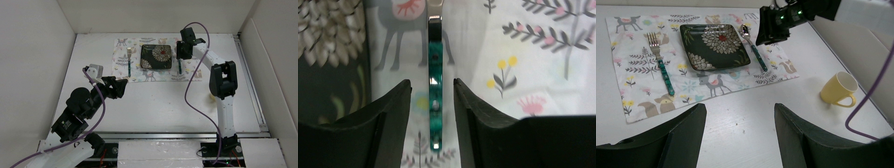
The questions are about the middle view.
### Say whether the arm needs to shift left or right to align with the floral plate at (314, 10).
Pretty sure it's left.

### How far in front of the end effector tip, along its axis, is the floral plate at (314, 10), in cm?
The floral plate at (314, 10) is 5.2 cm ahead.

